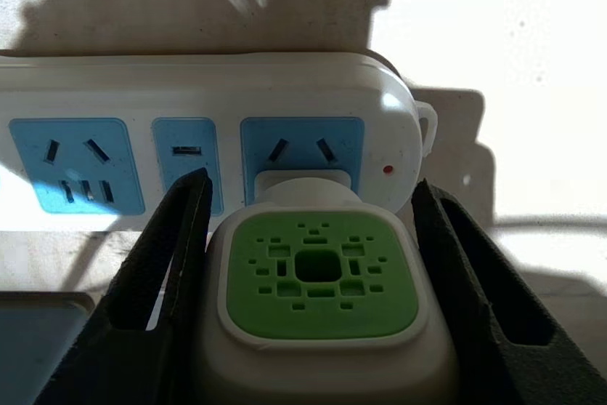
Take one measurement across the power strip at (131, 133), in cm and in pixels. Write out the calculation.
True size ≈ 6.0 cm
Endpoints: (131, 57), (133, 229)
Size in pixels = √((133 - 131)² + (229 - 57)²) = 172 px
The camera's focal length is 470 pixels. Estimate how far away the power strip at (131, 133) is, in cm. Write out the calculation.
Depth = focal length × true size / size in pixels = 470 × 6.0 / 172 = 16.4 cm
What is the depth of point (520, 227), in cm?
20.9
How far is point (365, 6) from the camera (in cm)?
15.7
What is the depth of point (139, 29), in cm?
16.5
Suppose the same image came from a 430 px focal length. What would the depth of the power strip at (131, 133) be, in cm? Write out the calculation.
Depth = focal length × true size / size in pixels = 430 × 6.0 / 172 = 15.0 cm
